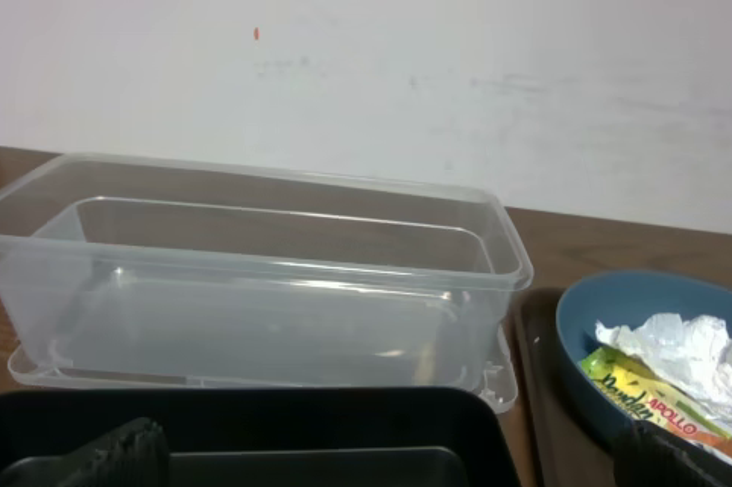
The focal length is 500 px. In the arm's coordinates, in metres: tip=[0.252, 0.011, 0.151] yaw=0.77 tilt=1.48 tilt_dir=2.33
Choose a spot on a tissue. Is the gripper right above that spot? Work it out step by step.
Tissue: at (699, 364)
Going straight down, the gripper lands: below the picture
Gap right in the picture ≈ 0.228 m
Gap up in the picture ≈ 0.192 m
Picture right, in the arm's axes = (cos(yaw), sin(yaw)) = (cos(0.77), sin(0.77)) = (0.718, 0.696)
Picture up, in the arm's axes = (-sin(yaw), cos(yaw)) = (-0.696, 0.718)
Move = gap right × picture right + gap up × picture up = 0.228 × (0.718, 0.696) + 0.192 × (-0.696, 0.718) = (0.030, 0.297) m
Goal = tip + move = (0.252, 0.011) + (0.030, 0.297) = (0.282, 0.308) m
Distance to move = √(0.030² + 0.297²) = 0.299 m
Lined up (within 0.02 m)? 0.299 ≥ 0.02, so no
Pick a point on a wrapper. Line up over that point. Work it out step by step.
Wrapper: at (676, 413)
Going straight down, the gripper lands: below the picture
Gap right in the picture ≈ 0.198 m
Gap up in the picture ≈ 0.156 m
Picture right, in the arm's axes = (cos(yaw), sin(yaw)) = (cos(0.77), sin(0.77)) = (0.718, 0.696)
Picture up, in the arm's axes = (-sin(yaw), cos(yaw)) = (-0.696, 0.718)
Move = gap right × picture right + gap up × picture up = 0.198 × (0.718, 0.696) + 0.156 × (-0.696, 0.718) = (0.034, 0.250) m
Goal = tip + move = (0.252, 0.011) + (0.034, 0.250) = (0.286, 0.261) m
Distance to move = √(0.034² + 0.250²) = 0.252 m
Lined up already (within 0.02 m)? 0.252 ≥ 0.02, so no
